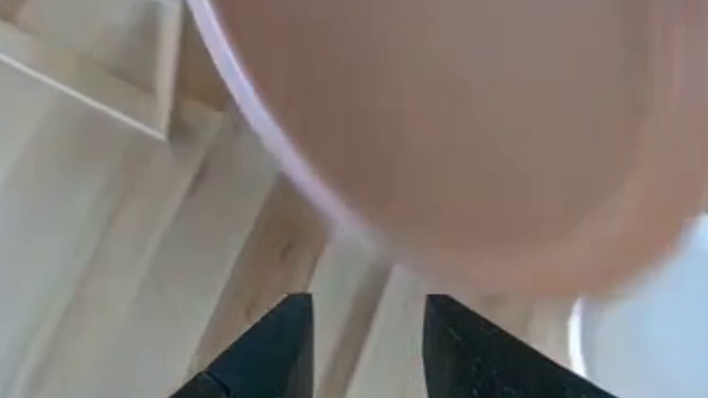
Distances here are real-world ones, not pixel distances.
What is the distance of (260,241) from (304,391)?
11.19 inches

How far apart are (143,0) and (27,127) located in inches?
4.25

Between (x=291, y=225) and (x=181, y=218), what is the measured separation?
0.065 metres

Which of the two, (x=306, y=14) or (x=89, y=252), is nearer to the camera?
(x=306, y=14)

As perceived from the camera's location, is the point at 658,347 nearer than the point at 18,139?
No

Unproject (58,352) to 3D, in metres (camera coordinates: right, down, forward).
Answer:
(-0.155, 0.081, 0.315)

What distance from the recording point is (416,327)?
38.0 centimetres

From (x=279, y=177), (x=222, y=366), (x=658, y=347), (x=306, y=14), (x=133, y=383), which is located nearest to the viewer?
(x=222, y=366)

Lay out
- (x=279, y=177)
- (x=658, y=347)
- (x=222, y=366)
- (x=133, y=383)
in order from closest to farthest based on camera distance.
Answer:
(x=222, y=366) → (x=133, y=383) → (x=279, y=177) → (x=658, y=347)

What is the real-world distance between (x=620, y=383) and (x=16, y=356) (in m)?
0.363

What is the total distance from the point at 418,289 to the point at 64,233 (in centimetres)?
20.9

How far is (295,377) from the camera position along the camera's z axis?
7.5 cm

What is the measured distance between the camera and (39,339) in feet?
1.031

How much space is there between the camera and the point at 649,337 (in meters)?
0.427

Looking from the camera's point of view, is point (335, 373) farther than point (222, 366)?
Yes

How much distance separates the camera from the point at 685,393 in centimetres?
42.3

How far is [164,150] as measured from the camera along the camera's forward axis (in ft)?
1.192

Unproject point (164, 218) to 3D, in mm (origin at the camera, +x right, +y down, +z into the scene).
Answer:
(-109, 11, 352)

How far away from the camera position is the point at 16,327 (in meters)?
0.312

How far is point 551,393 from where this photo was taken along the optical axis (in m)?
0.071

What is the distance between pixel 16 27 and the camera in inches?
13.94

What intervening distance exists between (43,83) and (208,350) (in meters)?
0.182

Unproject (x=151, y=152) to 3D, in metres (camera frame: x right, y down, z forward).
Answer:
(-0.119, -0.027, 0.360)
